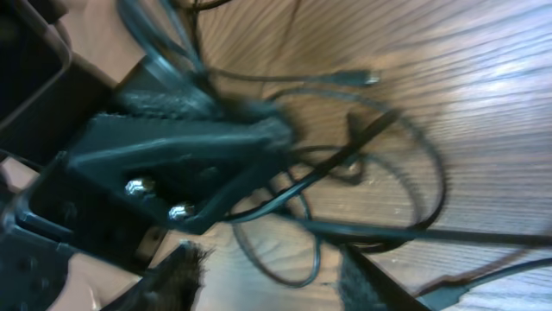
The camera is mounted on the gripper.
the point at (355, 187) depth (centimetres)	23.5
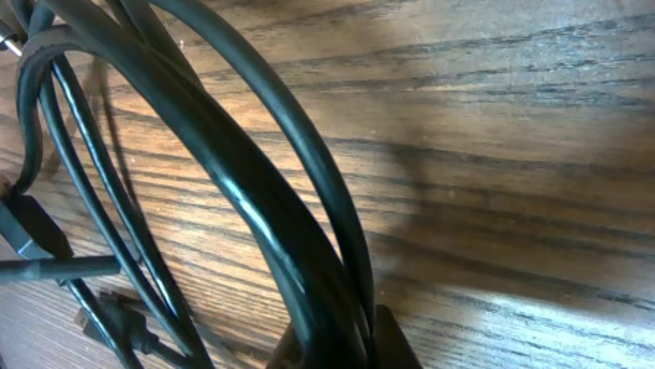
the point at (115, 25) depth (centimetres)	7.5
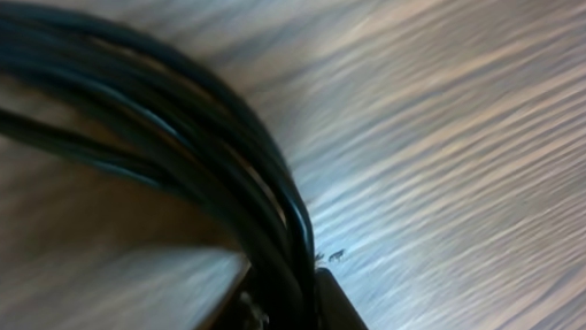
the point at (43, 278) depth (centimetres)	9.6
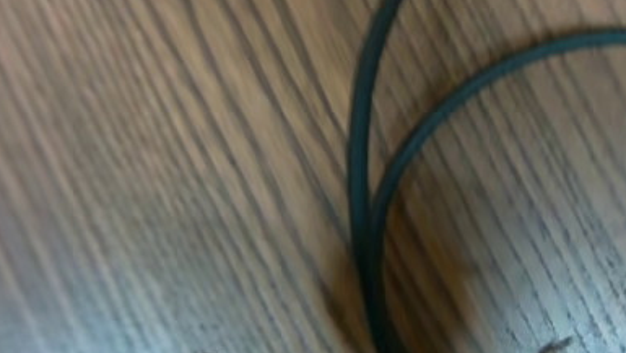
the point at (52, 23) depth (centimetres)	13.9
